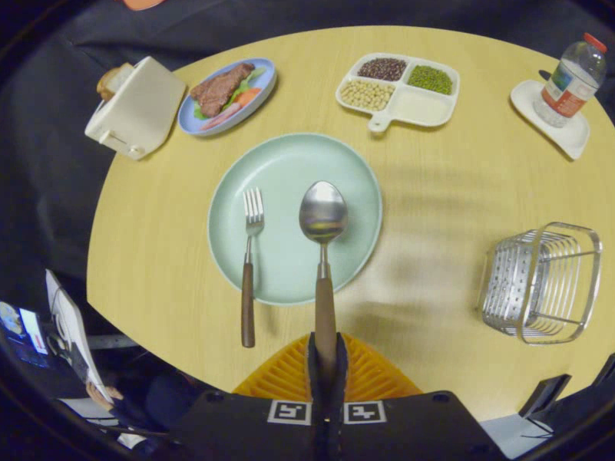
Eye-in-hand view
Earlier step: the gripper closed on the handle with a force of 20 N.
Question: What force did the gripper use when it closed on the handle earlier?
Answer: 20 N

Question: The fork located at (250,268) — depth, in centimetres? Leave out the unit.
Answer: 25

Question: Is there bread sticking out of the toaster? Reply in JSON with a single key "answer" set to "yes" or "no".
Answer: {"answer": "yes"}

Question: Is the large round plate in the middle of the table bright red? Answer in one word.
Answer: No

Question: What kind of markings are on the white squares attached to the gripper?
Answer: black-and-white blocky tag patterns

